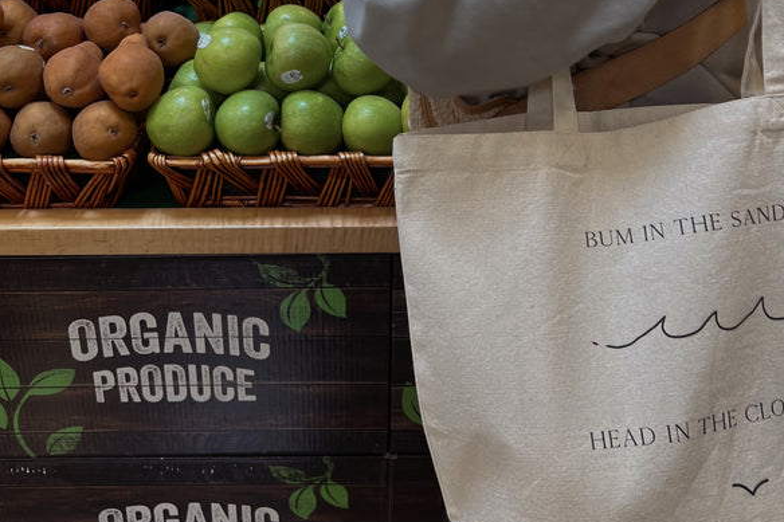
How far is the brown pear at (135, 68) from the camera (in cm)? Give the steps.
Edges: (113, 49), (154, 103)
Physical size: about 11.3 cm
Size in the image = sqrt((154 - 113)^2 + (103 - 49)^2) = 68 px
Focal length: about 900 px
Distance from the camera = focal length * physical size / size in the image = 900 * 11.3 / 68 = 149.6 cm
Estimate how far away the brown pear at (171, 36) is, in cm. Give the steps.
Edges: (154, 14), (190, 59)
Physical size: about 10.3 cm
Size in the image = sqrt((190 - 154)^2 + (59 - 14)^2) = 58 px
Distance from the camera = focal length * physical size / size in the image = 900 * 10.3 / 58 = 159.8 cm
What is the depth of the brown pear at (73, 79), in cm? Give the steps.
Edges: (75, 44), (75, 110)
Physical size: about 11.1 cm
Size in the image = 110 - 44 = 66 px
Distance from the camera = focal length * physical size / size in the image = 900 * 11.1 / 66 = 151.4 cm
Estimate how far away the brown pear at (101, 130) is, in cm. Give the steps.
Edges: (71, 130), (138, 130)
Physical size: about 11.0 cm
Size in the image = 138 - 71 = 67 px
Distance from the camera = focal length * physical size / size in the image = 900 * 11.0 / 67 = 147.8 cm
